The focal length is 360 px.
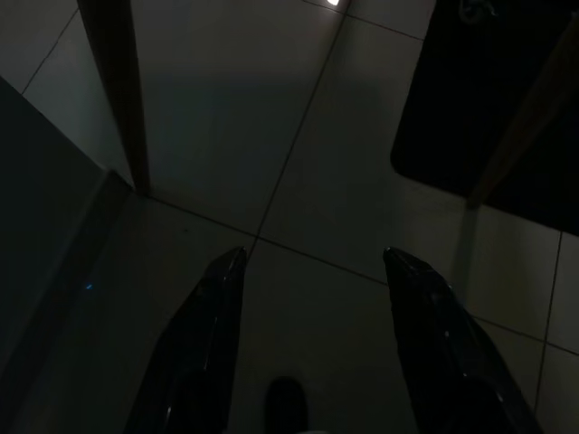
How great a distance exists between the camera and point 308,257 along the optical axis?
2.277 feet

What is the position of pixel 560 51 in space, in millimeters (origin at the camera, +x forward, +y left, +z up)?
(431, -327, 199)

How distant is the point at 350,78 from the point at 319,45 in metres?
0.11

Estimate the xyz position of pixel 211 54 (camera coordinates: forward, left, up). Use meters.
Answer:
(0.814, 0.176, 0.367)

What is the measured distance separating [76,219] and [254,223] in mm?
306

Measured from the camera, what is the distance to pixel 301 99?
31.28 inches

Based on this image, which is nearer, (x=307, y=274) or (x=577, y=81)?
(x=577, y=81)

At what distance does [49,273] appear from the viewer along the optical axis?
560 millimetres

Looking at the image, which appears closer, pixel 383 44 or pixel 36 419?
pixel 36 419

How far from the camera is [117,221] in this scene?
695mm

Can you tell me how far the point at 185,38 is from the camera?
820 mm

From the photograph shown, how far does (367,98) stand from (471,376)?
0.80m

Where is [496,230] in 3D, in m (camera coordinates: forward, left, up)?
(0.721, -0.416, -0.026)

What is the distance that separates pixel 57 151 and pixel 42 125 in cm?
5.1

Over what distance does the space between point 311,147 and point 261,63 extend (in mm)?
233

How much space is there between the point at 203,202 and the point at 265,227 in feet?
0.44

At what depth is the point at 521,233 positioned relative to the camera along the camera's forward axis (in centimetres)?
72.1

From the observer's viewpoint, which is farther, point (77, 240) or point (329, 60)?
point (329, 60)

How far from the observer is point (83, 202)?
58.8 cm

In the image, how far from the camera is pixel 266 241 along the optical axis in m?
0.70

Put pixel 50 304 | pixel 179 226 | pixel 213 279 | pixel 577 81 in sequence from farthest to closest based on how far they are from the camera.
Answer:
pixel 179 226 > pixel 50 304 > pixel 577 81 > pixel 213 279

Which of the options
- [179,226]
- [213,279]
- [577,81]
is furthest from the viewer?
[179,226]

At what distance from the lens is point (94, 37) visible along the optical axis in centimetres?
36.6
